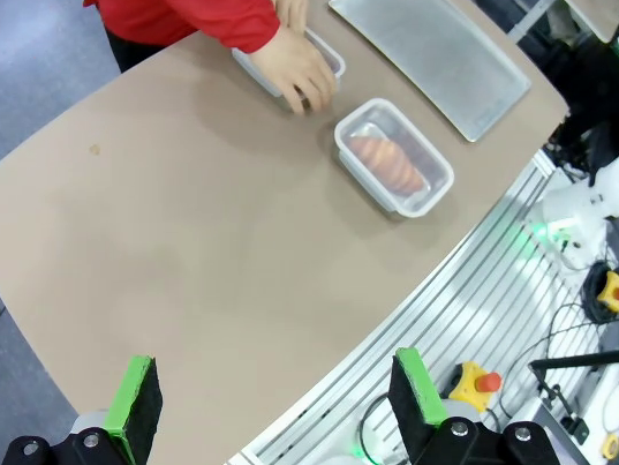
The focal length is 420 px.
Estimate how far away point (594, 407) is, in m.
0.732
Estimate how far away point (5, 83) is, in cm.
152.1
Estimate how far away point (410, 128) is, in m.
0.641
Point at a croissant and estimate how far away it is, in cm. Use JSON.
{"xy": [384, 157], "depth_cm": 65.7}
